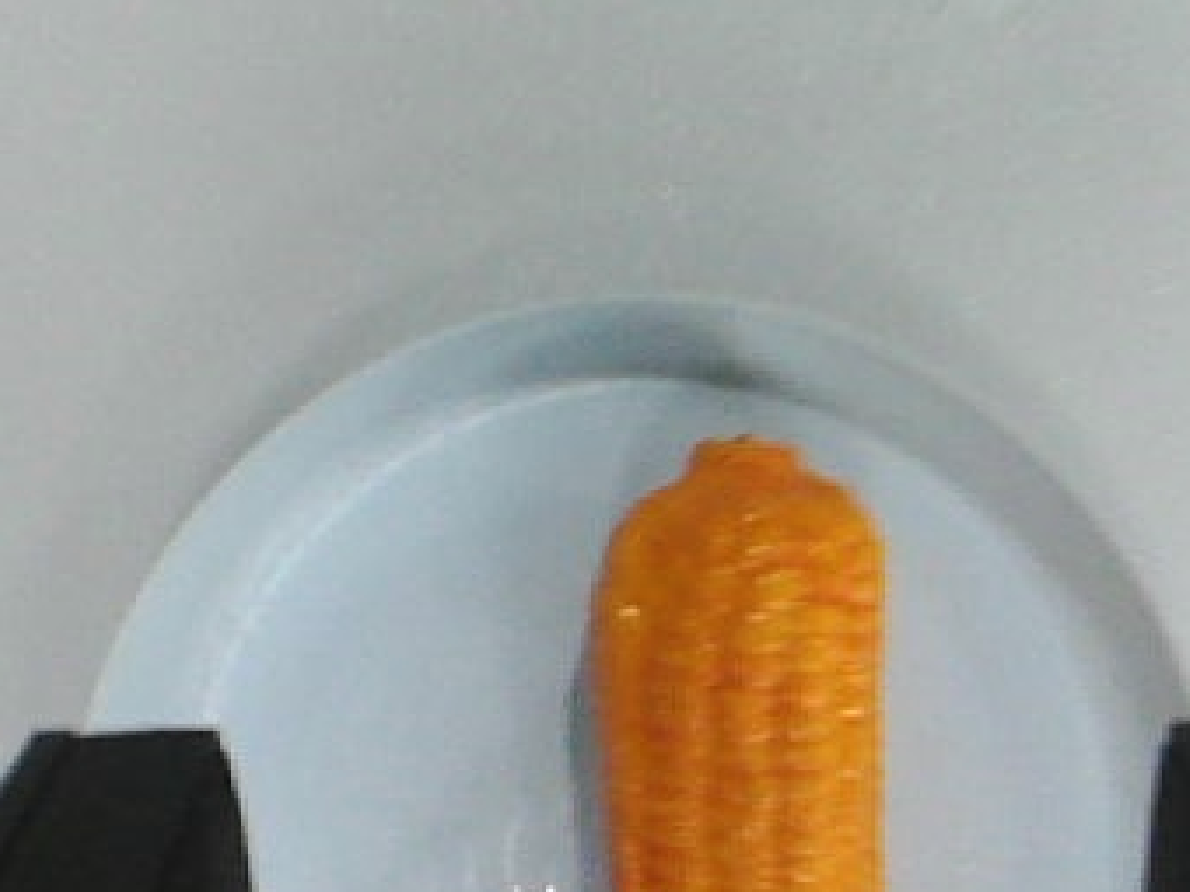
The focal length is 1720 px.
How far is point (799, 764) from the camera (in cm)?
24.5
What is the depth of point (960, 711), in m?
0.289
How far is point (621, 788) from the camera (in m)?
0.255
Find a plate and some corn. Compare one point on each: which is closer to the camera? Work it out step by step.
Plate: at (369, 606), depth ≈ 29.5 cm
Corn: at (733, 627), depth ≈ 24.5 cm
Compare the depths: 24.5 < 29.5
Answer: corn
